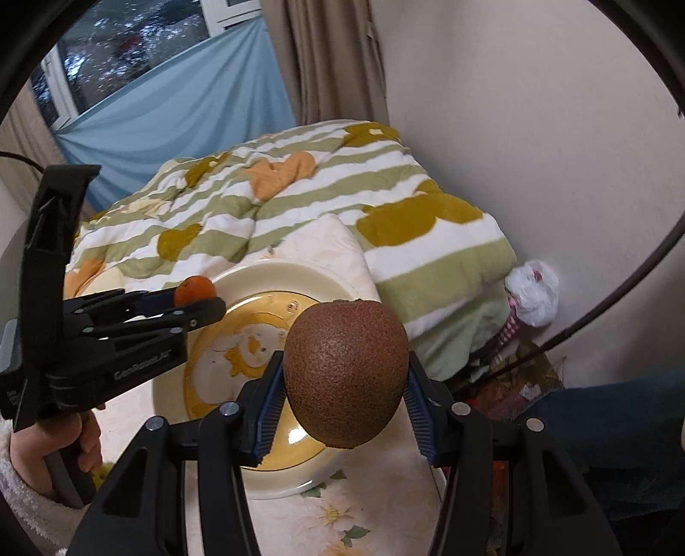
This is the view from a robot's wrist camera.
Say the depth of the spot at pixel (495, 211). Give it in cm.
63 cm

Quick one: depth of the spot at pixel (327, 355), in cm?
9 cm

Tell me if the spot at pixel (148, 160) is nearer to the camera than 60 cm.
No

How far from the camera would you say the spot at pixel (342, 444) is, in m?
0.10 m

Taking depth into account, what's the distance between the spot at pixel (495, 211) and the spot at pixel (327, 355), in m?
0.74 m

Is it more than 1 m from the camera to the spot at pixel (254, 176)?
No

